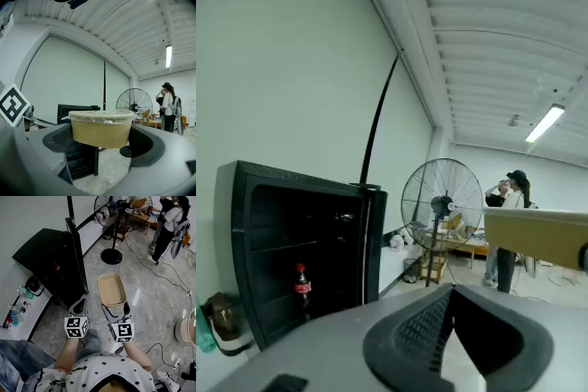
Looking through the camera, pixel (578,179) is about 2.10 m away.
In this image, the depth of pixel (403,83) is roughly 1.73 m.
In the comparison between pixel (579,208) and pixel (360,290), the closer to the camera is pixel (360,290).
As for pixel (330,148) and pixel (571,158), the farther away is pixel (571,158).
